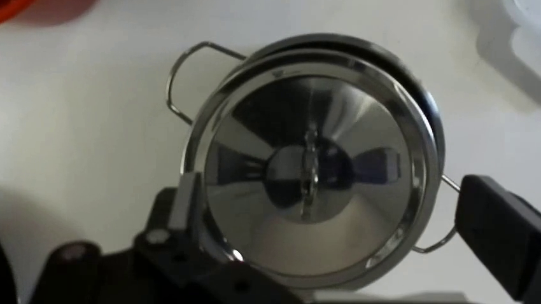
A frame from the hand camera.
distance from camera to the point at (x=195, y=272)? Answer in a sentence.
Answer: The camera sees the point at (x=195, y=272) at a depth of 99mm.
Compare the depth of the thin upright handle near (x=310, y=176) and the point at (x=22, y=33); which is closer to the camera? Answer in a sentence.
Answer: Between the thin upright handle near (x=310, y=176) and the point at (x=22, y=33), the one that comes first in depth is the thin upright handle near (x=310, y=176).
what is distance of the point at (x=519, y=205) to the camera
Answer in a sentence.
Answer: The estimated depth of the point at (x=519, y=205) from the camera is 141mm.
